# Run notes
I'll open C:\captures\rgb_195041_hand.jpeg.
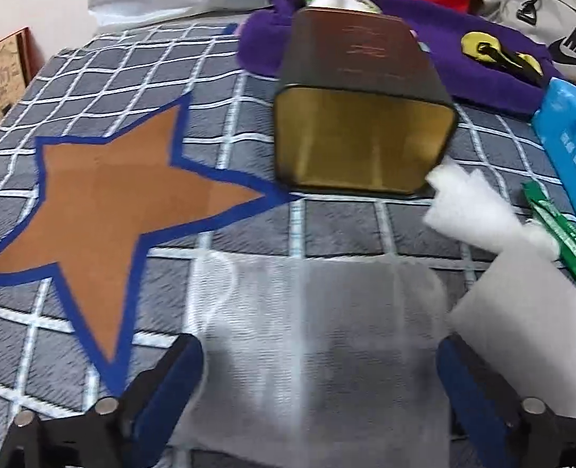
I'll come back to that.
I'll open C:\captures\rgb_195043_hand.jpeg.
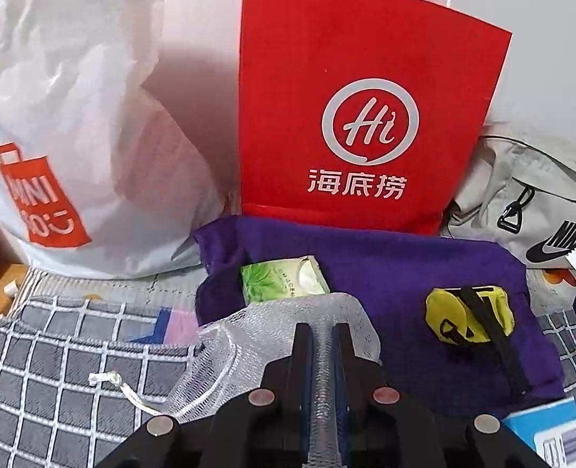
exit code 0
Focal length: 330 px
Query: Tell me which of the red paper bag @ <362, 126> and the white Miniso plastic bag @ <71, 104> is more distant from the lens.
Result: red paper bag
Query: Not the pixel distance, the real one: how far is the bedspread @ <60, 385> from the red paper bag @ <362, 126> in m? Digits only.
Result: 0.357
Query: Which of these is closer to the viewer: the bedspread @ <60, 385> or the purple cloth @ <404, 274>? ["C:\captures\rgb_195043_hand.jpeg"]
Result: bedspread
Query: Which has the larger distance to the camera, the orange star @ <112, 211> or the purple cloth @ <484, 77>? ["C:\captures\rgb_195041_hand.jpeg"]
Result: purple cloth
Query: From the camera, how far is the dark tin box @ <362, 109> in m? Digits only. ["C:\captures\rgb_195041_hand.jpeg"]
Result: 0.123
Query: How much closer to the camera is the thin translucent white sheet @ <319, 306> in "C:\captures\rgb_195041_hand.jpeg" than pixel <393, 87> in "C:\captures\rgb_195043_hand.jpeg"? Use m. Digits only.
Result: 0.108
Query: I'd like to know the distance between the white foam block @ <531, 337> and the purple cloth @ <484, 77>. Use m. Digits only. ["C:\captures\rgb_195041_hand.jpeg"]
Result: 0.209
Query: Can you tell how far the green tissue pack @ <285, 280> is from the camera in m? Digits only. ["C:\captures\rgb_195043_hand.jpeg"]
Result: 0.296
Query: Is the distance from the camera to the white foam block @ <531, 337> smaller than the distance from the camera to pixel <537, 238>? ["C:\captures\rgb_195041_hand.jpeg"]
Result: yes
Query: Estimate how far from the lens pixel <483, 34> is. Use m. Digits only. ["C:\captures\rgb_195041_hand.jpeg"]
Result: 0.266
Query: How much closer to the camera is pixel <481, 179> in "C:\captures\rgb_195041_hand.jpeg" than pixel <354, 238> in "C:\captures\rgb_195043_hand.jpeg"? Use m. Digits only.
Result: 0.196
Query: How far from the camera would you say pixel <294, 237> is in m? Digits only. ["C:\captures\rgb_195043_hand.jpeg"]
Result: 0.334
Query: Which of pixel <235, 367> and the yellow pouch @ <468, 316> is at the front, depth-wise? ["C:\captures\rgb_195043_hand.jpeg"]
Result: pixel <235, 367>
